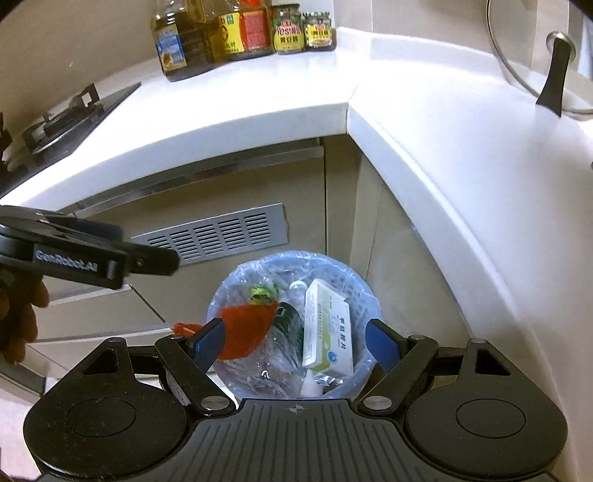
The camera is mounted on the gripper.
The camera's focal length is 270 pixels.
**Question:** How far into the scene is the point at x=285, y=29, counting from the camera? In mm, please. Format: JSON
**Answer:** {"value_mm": 432}

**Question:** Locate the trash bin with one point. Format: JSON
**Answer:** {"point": [292, 322]}

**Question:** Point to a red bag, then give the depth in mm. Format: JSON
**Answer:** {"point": [246, 329], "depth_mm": 351}

